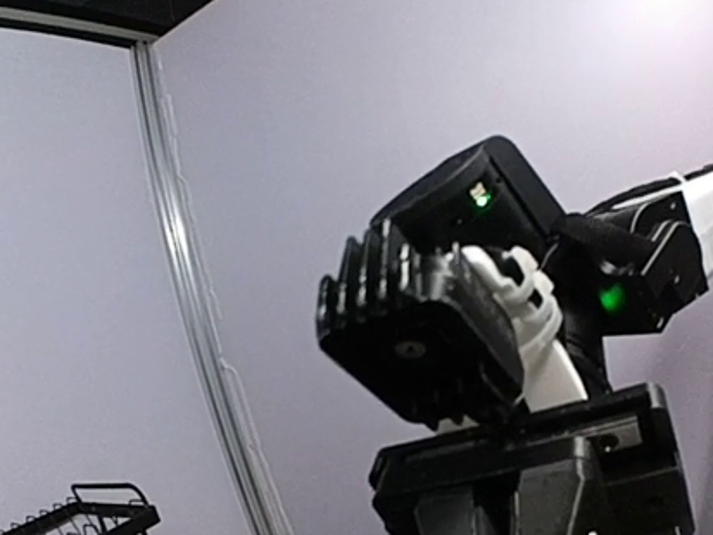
Let me check the distance from point (111, 30) to point (591, 485). In centimeters, please.
321.6 centimeters.
Which is more close to camera, point (111, 30) or point (675, 18)?
Point (675, 18).
Estimate the true distance between point (57, 387) and point (675, 18). In centimeters, please.
88.6 centimeters.
Estimate the extra distance from the camera to point (57, 387) compared with point (622, 318). In centimeters, please.
45.9 centimeters.
In terms of distance to the camera, which is greater: point (356, 221) or point (237, 313)?
Point (237, 313).
What's the range from the camera to point (591, 485) in centimeters?
13.9 centimeters.
